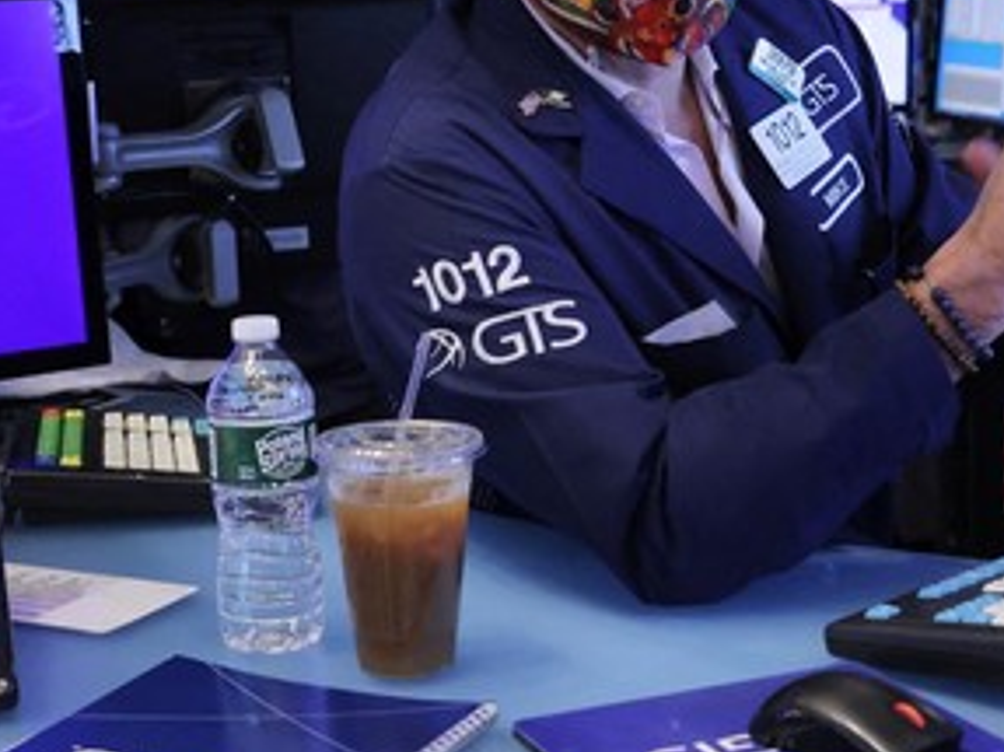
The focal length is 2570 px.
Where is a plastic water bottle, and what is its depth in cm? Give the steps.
Location: (264, 494)
Opposite edges: (253, 316), (271, 648)
Size in pixels = √((271 − 253)² + (648 − 316)²) = 332 px
True size ≈ 19.7 cm
Distance = focal length × true size ÷ size in pixels = 2570 × 19.7 ÷ 332 = 152.5 cm
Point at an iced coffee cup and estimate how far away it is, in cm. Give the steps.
Location: (400, 536)
Opposite edges: (397, 424), (407, 676)
Size in pixels = √((407 − 397)² + (676 − 424)²) = 252 px
True size ≈ 14.0 cm
Distance = focal length × true size ÷ size in pixels = 2570 × 14.0 ÷ 252 = 142.8 cm
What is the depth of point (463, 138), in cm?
172.5
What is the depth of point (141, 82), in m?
2.154
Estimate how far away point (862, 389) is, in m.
1.548
